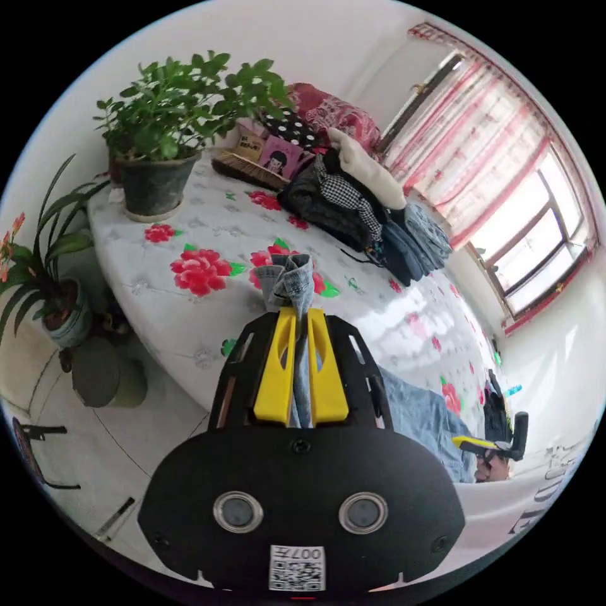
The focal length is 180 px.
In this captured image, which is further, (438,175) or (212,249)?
(438,175)

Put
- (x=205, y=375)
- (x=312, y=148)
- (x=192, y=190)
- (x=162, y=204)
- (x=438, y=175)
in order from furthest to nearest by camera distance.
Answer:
(x=438, y=175)
(x=312, y=148)
(x=192, y=190)
(x=162, y=204)
(x=205, y=375)

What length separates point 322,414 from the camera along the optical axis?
0.06 m

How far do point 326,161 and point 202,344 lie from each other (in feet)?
2.40

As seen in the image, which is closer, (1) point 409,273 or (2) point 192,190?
(2) point 192,190

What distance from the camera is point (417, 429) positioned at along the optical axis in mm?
380

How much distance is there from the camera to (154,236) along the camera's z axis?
0.34m

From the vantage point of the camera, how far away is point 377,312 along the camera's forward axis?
585 mm

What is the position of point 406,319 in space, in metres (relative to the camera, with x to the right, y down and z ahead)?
(0.420, 0.047, 0.665)

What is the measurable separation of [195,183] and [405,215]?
35.02 inches

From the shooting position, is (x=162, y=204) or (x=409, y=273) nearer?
(x=162, y=204)

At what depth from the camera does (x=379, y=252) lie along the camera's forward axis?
80.7 centimetres

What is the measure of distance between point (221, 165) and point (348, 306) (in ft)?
2.62

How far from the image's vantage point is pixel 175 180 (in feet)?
0.98

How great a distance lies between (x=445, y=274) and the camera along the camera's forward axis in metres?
1.63

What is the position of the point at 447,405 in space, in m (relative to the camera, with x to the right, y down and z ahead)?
(0.578, 0.397, 0.511)

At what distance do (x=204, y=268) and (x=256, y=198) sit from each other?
436mm

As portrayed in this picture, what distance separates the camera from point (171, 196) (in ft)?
1.09

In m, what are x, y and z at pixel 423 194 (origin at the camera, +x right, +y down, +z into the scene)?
(1.262, -1.208, 1.418)

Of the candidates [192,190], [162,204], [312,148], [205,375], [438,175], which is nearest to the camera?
[205,375]

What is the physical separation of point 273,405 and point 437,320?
1080 mm

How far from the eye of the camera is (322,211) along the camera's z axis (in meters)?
0.63

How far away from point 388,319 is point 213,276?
56.8cm
